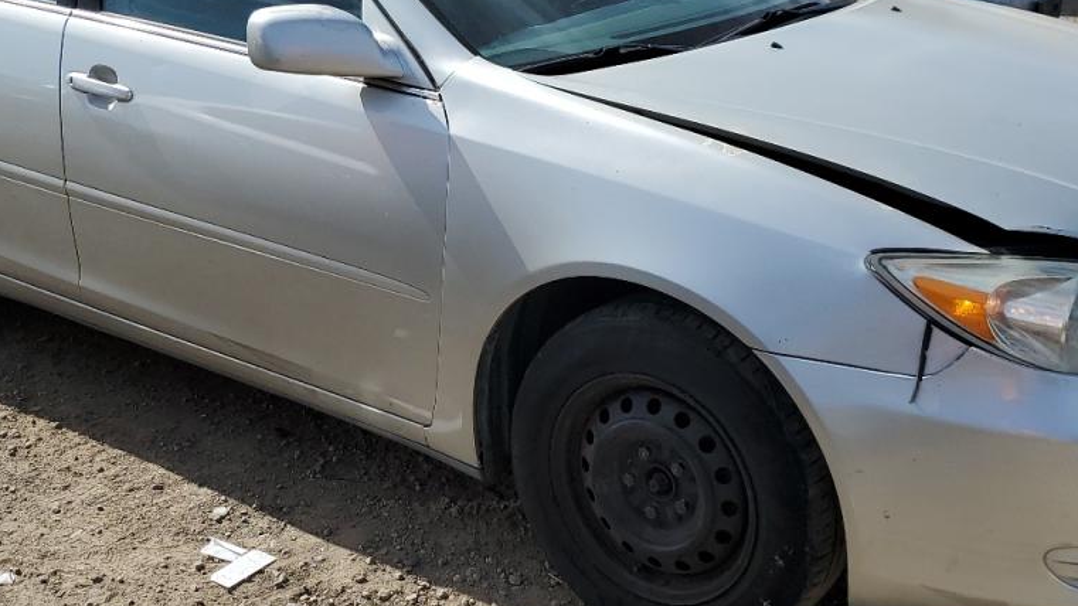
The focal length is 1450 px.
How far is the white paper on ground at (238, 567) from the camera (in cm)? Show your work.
Opposite edges: (216, 584), (267, 552)
Physical size ≈ 14.0 cm
Size in the image = √((267 − 216)² + (584 − 552)²) = 60 px
Distance from the camera = focal length × physical size ÷ size in the image = 1450 × 14.0 ÷ 60 = 338.3 cm
